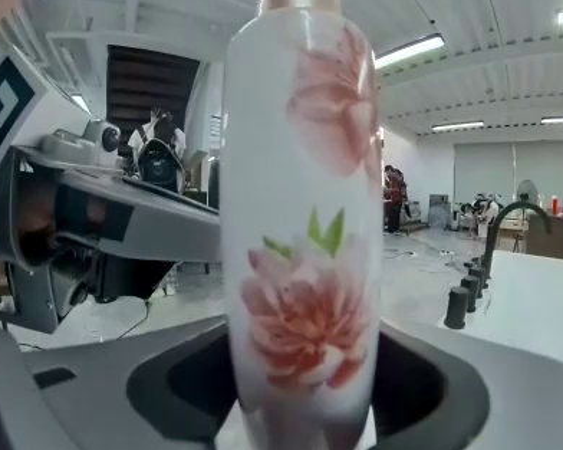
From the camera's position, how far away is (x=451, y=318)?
0.369 meters

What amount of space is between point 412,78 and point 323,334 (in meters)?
4.164

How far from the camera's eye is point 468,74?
237.2 cm

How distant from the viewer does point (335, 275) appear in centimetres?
6.0

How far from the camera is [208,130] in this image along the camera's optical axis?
2.968m

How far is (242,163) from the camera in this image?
6.1 centimetres

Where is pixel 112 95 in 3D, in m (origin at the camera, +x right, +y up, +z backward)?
(-2.803, 2.030, -2.737)

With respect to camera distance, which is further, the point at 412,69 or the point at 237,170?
the point at 412,69

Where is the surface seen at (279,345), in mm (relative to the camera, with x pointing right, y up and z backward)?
(-1, -38, -64)

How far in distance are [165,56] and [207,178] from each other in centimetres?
209.4

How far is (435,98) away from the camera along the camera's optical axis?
11.338 ft

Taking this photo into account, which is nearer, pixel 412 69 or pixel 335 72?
pixel 335 72

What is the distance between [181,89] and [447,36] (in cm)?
413.9

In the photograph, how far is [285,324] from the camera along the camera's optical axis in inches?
2.46

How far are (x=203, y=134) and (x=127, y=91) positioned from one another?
161.8cm

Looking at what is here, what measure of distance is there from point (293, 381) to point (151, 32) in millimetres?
3453

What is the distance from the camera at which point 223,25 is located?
6.966ft

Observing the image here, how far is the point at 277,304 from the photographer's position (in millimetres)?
62

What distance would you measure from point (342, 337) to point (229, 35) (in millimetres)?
3535

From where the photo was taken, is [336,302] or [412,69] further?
[412,69]

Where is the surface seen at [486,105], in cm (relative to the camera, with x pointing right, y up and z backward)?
(441.2, 255.0, -311.0)
